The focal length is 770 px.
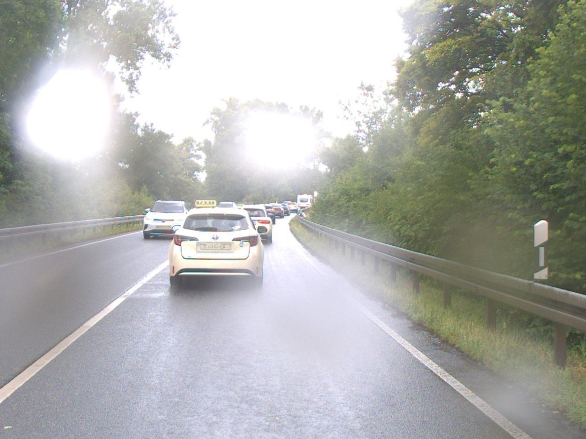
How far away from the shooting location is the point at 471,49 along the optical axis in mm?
19168

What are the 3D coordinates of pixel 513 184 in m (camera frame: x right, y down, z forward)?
(2.88, -0.44, 10.34)

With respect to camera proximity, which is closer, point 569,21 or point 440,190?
point 569,21

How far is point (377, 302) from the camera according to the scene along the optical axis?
12.5 m

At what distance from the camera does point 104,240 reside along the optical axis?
100.0ft

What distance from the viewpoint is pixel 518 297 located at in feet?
26.6

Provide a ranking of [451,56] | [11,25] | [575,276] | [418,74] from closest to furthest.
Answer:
1. [575,276]
2. [451,56]
3. [418,74]
4. [11,25]

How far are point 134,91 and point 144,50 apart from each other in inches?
162

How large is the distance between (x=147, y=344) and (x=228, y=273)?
16.5ft

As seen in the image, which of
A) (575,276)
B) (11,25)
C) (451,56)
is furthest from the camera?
(11,25)

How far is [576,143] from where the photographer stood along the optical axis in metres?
10.1

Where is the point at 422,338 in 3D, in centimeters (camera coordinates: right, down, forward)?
(159, 140, 972)

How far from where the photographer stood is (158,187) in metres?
70.0

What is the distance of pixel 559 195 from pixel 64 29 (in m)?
20.9

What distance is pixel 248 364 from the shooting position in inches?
293

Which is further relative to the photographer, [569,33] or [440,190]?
[440,190]

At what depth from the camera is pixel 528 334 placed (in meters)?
9.51

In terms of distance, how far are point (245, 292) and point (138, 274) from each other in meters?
4.16

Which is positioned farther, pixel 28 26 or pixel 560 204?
pixel 28 26

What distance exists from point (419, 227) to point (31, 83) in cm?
1847

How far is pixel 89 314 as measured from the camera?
1048 cm

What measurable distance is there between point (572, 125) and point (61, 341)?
664cm

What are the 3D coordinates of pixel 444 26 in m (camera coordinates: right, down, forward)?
(3.77, -4.60, 19.54)
